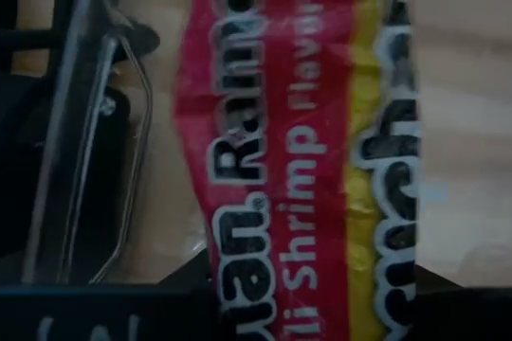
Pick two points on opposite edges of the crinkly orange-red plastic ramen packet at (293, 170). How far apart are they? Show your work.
True size ~ 4.4 cm
Endpoints: (191, 170), (417, 170)
Apparent size = 417 - 191 = 226 px
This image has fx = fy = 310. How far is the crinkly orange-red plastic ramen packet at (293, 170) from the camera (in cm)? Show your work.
Distance = focal length * true size / apparent size = 310 * 4.4 / 226 = 6.0 cm
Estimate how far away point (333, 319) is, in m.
0.059
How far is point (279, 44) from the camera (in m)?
0.061
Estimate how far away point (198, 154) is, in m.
0.062
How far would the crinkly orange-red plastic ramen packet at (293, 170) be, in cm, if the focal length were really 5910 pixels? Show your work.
Distance = focal length * true size / apparent size = 5910 * 4.4 / 226 = 115.1 cm
